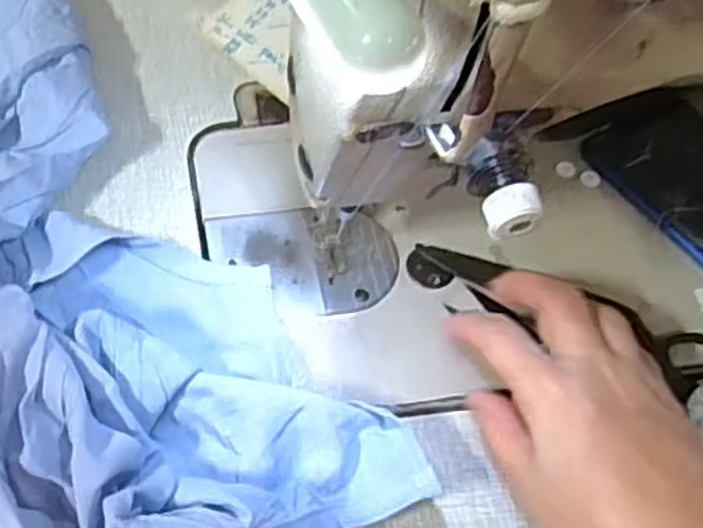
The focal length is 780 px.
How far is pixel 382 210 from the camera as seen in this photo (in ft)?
1.414

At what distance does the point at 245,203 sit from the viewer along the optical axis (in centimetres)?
41.8

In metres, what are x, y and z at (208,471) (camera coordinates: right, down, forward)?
(-0.063, 0.089, 0.328)

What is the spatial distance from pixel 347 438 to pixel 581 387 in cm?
9.6

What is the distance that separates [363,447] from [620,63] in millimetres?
186

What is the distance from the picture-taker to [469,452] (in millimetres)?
372

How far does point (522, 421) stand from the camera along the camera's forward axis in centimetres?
33.1

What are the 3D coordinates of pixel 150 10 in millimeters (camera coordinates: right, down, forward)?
(-128, -159, 474)

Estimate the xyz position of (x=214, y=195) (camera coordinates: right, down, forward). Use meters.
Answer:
(-0.077, -0.038, 0.418)

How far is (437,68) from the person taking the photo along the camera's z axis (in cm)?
24.4

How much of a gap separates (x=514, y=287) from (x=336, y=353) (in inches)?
3.45

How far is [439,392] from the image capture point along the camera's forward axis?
0.385 meters

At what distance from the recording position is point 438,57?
0.241 metres

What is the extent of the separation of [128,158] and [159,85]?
2.22 inches

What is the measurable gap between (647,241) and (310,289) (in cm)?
18.2

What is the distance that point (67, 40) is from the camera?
16.02 inches

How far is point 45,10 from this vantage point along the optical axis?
1.358 ft
